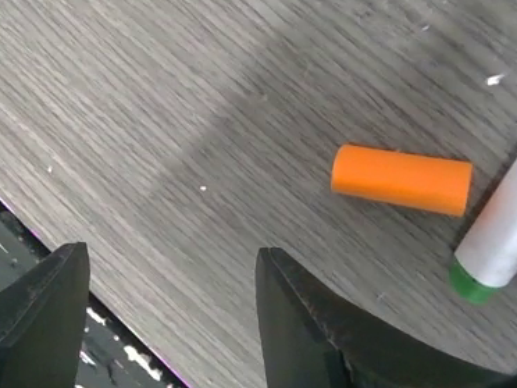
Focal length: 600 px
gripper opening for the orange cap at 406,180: 1.2cm
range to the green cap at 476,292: 13.9cm
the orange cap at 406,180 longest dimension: 3.0cm
